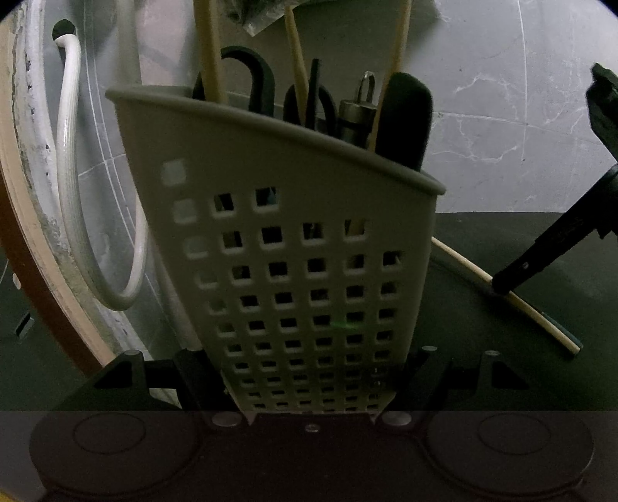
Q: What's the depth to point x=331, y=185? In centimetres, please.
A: 6.2 centimetres
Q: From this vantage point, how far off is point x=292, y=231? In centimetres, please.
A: 6.8 centimetres
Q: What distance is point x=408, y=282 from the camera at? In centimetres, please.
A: 7.6 centimetres
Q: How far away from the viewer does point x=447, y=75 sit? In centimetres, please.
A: 25.2 centimetres
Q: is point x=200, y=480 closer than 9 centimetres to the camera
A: yes
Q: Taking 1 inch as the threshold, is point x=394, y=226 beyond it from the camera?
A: yes
